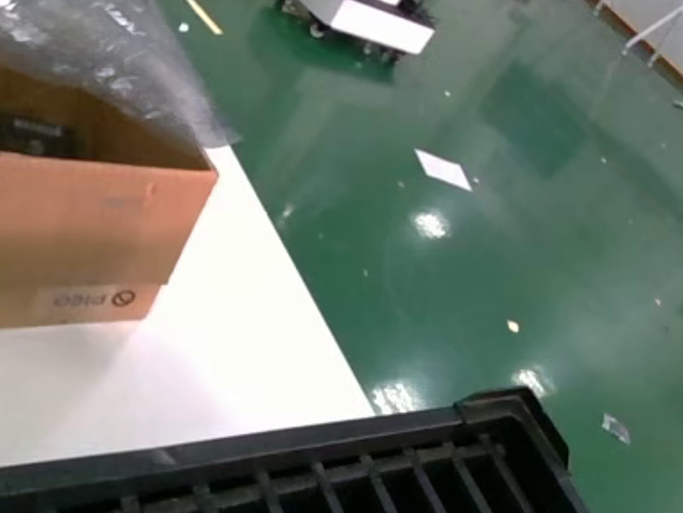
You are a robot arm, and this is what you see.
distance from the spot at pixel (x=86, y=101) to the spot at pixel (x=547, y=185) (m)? 3.058 meters.
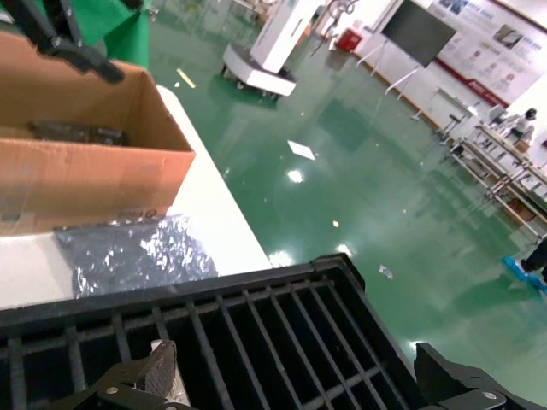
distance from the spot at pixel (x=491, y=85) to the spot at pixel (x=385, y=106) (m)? 1.995 meters.
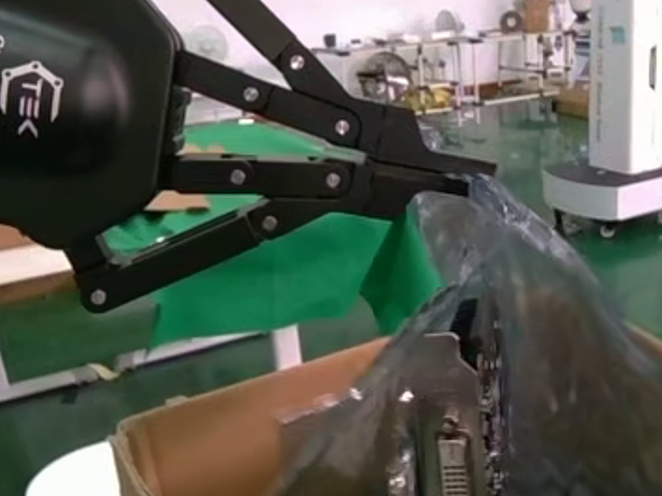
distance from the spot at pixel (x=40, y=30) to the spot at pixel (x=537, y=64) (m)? 6.487 meters.
